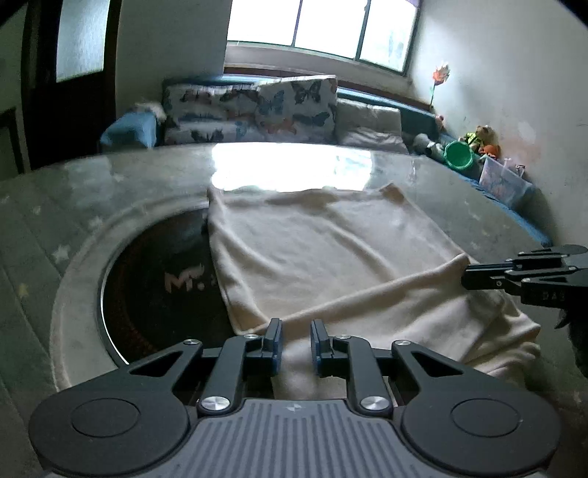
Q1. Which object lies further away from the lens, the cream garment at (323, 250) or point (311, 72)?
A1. point (311, 72)

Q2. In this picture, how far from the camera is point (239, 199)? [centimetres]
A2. 32.1

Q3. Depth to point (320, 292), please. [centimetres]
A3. 22.9

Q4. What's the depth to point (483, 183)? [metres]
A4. 1.709

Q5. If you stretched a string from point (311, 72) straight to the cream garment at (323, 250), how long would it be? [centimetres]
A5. 240.9

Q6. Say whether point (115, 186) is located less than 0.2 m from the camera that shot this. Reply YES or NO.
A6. NO.

